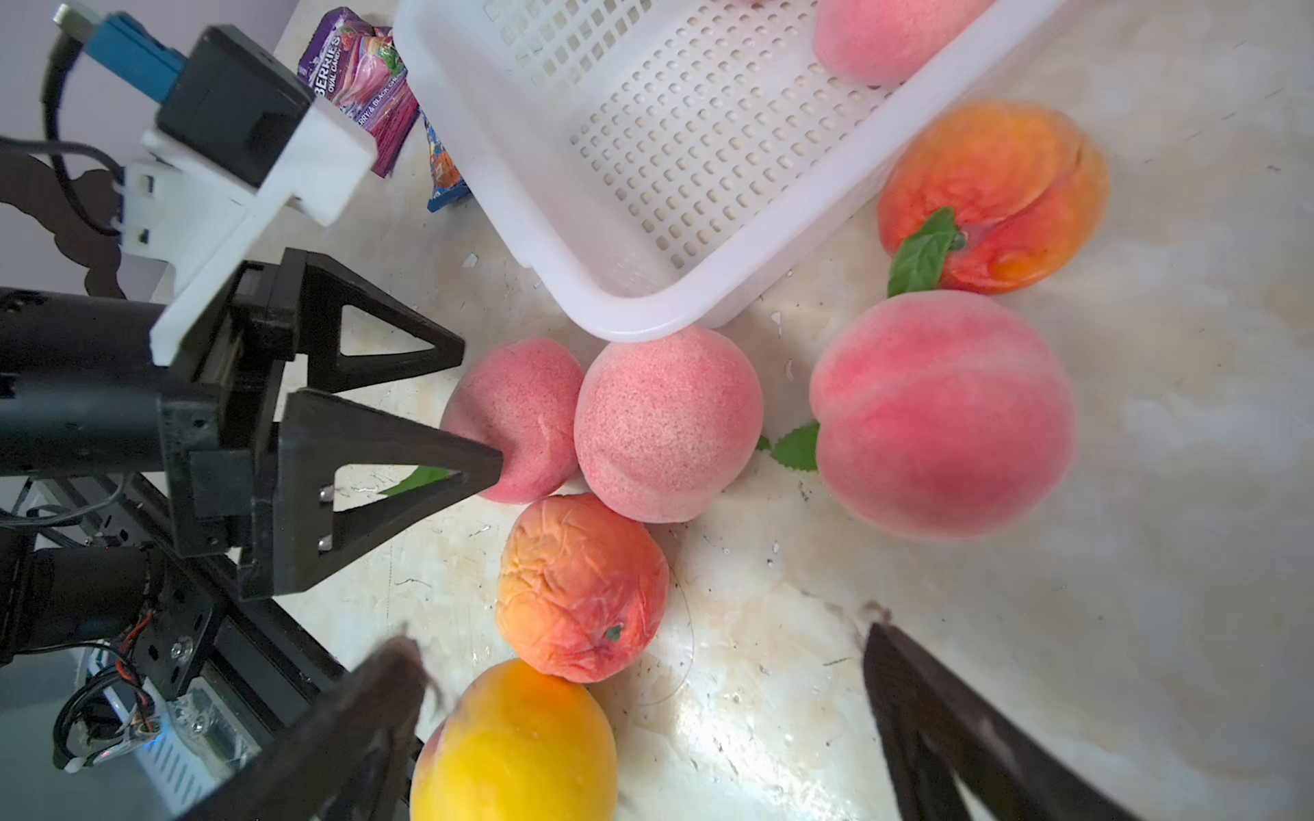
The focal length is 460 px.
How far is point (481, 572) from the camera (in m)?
0.27
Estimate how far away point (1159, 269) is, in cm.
18.8
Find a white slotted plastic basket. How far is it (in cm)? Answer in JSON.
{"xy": [659, 141], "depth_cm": 29.1}
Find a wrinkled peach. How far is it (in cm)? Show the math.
Location: (582, 583)
Endpoints: (501, 564), (663, 610)
Size in pixels = sqrt((663 - 501)^2 + (610 - 564)^2) = 168 px
Real size ≈ 7.0 cm
Depth = focal length * real size / size in pixels = 460 * 7.0 / 168 = 19.2 cm
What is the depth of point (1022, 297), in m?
0.20
